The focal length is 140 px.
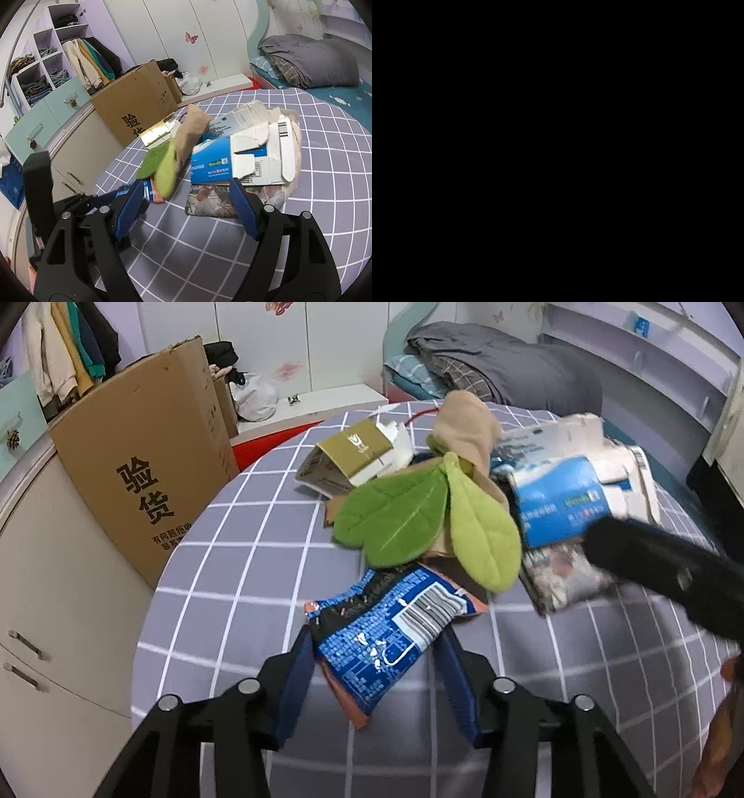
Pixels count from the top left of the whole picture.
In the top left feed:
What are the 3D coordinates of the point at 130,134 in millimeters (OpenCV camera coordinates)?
(-401, -66, 960)

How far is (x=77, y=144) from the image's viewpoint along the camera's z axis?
0.672 metres

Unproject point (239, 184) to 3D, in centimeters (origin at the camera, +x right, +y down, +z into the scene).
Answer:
(4.0, 3.1, 10.0)

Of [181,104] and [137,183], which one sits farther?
[181,104]

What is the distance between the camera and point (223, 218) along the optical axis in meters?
0.131

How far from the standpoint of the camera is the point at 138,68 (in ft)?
2.258

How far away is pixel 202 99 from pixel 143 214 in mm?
1126

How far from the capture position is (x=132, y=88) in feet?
2.404

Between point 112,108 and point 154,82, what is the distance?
1.057 feet

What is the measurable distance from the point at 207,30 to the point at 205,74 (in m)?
0.458

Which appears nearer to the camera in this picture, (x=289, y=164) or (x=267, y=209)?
(x=267, y=209)

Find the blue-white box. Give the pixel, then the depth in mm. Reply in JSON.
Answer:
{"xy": [232, 160], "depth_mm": 126}

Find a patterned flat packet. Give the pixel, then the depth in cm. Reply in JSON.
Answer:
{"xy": [214, 204], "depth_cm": 13.3}

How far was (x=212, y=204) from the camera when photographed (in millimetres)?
134

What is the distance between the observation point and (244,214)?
0.076 meters

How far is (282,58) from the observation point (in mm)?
677

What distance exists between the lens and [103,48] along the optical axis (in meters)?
0.934

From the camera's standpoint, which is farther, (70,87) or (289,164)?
(70,87)

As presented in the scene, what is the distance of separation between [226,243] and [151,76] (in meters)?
0.883
